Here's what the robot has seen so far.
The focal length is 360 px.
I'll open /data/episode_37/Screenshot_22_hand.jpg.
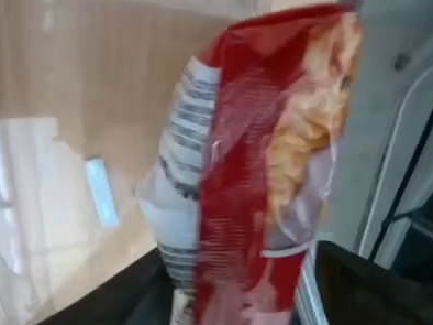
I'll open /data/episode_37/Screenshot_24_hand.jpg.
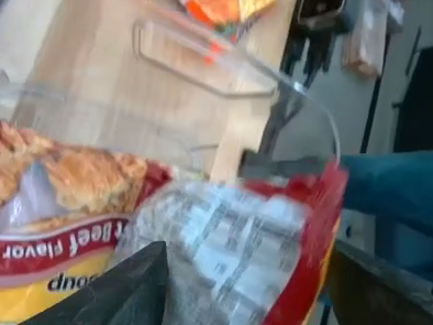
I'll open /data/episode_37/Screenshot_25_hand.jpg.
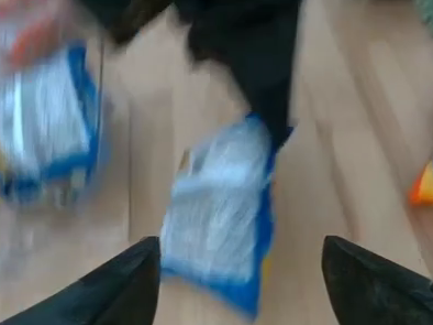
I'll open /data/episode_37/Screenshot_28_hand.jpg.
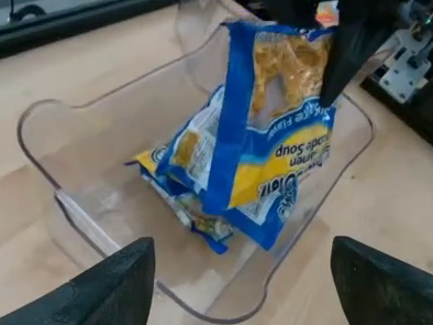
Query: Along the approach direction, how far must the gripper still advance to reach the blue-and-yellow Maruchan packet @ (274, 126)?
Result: Approx. 5.3 inches
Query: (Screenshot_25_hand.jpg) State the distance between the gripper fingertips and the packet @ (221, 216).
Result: Approx. 4.0 inches
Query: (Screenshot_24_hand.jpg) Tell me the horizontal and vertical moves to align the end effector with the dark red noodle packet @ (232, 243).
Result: 0.2 inches to the left and 0.4 inches up
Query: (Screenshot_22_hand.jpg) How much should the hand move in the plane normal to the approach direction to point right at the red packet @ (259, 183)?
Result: 0.0 inches to the right and 1.2 inches up
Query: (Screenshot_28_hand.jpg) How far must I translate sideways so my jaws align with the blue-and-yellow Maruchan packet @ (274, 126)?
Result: 1.1 inches to the right
